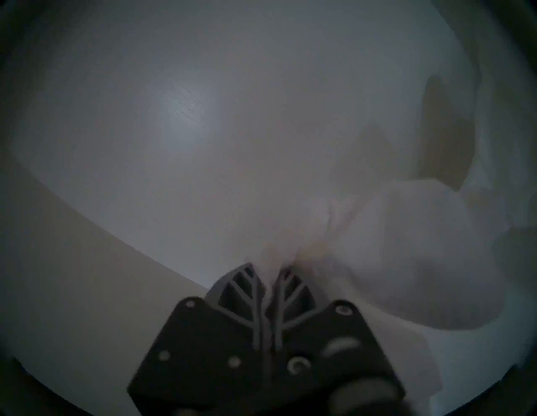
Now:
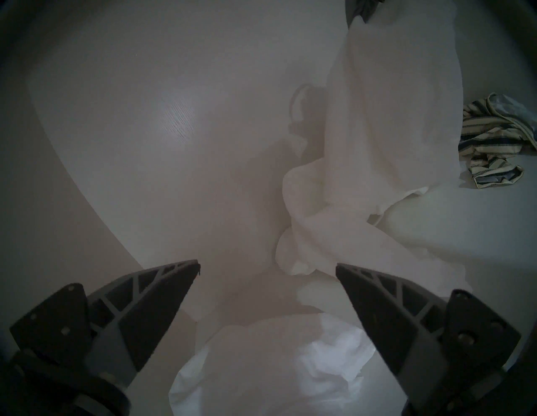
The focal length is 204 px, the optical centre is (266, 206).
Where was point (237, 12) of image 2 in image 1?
out of view
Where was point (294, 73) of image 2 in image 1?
[359, 32]
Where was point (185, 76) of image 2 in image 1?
[234, 73]
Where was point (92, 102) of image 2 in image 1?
[121, 149]
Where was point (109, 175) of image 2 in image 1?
[187, 231]
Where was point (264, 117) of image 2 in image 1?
[344, 97]
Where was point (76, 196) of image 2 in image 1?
[158, 273]
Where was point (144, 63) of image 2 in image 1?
[170, 71]
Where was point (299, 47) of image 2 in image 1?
out of view
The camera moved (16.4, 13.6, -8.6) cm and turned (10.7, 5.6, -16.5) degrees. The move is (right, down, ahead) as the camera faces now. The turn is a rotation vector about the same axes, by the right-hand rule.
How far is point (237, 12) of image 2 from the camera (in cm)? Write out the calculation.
In image 1: out of view, so can't triangulate
Estimated depth: about 45.7 cm
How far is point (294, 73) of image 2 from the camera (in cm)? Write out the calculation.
In image 1: (359, 32)
Lens distortion: too large to triangulate
Estimated depth: about 51.8 cm
